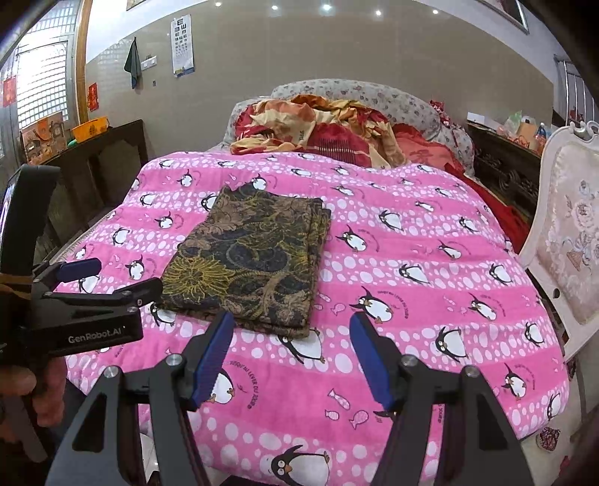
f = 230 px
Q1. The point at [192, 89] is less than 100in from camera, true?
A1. yes

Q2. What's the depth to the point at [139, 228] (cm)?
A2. 41cm

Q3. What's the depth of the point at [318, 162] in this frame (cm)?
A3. 61cm

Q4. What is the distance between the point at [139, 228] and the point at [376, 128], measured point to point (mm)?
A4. 944mm

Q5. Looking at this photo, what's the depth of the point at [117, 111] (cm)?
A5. 128cm

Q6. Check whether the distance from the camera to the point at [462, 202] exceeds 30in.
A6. no

